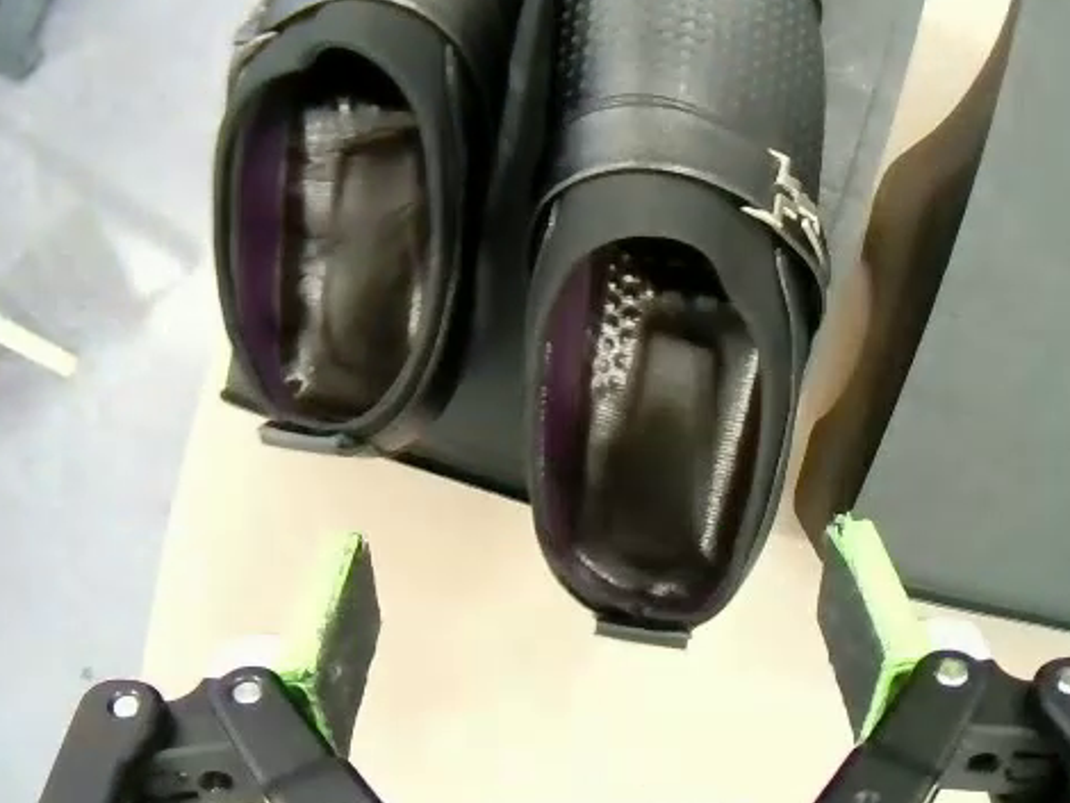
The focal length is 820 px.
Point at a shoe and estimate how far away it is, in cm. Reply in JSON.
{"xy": [679, 278], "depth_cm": 21.5}
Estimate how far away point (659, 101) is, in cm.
19.2
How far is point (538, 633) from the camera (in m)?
0.36
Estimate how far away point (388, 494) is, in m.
0.36
